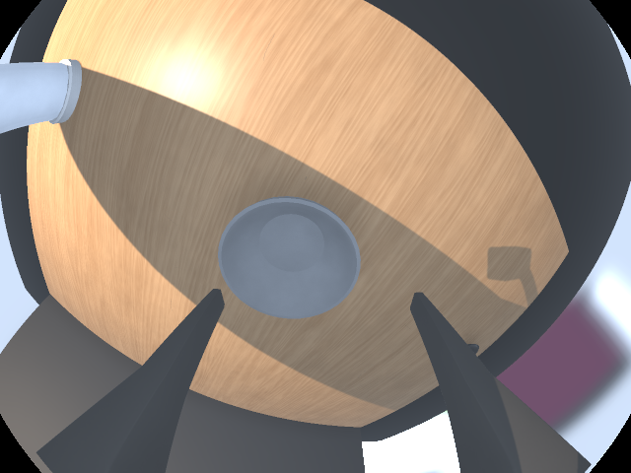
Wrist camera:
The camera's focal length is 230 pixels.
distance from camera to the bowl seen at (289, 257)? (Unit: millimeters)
Around 224 millimeters.
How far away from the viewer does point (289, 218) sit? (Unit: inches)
Around 8.1 inches.
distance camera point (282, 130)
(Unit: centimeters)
Around 17.4 centimeters.
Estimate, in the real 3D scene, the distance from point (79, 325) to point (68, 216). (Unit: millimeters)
Around 372 millimeters.
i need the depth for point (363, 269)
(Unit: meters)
Around 0.237 meters.
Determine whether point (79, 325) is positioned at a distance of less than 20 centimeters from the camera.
No.
